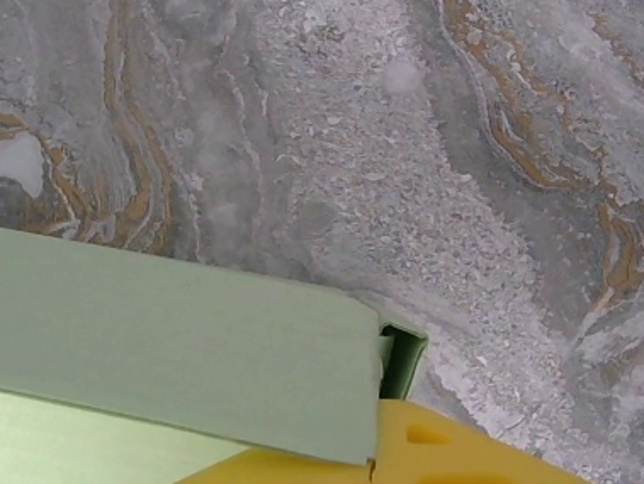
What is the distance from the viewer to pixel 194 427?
0.268 feet

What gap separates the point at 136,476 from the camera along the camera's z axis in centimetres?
10.3

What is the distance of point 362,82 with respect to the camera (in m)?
0.217

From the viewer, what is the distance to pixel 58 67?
219mm

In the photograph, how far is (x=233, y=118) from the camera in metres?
0.217

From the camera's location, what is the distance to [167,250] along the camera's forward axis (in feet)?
0.705

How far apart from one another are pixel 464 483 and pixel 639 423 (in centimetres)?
16.3

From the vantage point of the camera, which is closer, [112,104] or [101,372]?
[101,372]

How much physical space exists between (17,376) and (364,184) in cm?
14.2

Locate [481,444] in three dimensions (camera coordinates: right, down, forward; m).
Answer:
(0.019, 0.024, 0.079)

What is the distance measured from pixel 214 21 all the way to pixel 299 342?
155mm

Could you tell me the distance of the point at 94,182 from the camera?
0.711 ft

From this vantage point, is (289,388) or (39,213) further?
(39,213)

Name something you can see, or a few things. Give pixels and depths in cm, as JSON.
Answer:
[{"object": "box", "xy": [70, 326], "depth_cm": 9.6}]

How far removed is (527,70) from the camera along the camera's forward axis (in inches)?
8.50

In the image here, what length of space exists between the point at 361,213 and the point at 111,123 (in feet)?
0.284

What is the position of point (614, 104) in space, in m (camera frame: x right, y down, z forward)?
(0.098, -0.046, 0.214)
